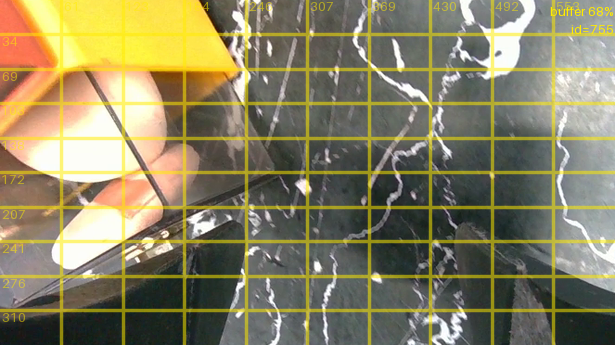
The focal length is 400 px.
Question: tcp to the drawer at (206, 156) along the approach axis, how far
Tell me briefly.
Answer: Around 14mm to go.

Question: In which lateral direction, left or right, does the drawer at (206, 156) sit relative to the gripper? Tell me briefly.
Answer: My answer: left.

